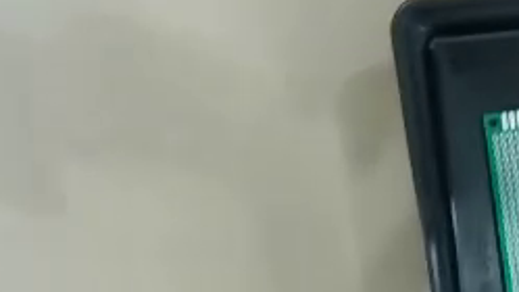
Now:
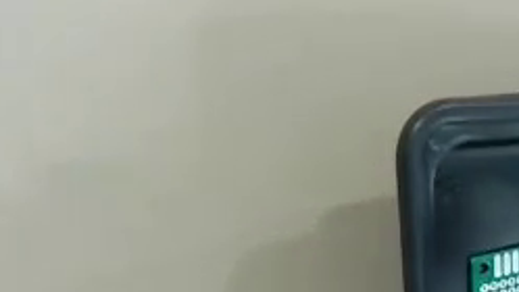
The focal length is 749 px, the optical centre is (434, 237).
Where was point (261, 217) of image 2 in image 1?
[302, 79]
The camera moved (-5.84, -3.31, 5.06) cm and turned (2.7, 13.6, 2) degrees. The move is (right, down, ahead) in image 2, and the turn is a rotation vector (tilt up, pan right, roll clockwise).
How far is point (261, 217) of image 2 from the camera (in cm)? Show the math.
Match in image 1: (302, 79)
Lens distortion: small
Without the rotation = (302, 79) rotated by (-2.7, -13.6, -2) degrees = (104, 114)
Parallax in x = 104 − 261 = -157 px
Pixels from centre = 104 − 434 = -330 px
Depth = (focal length × move right − pixels from centre × move ahead) / parallax = (749 × (-5.84) − (-330) × 5.06) / (-157) = (-4374.16 − (-1669.8)) / (-157) = -2704.36 / (-157) = 17.2 cm
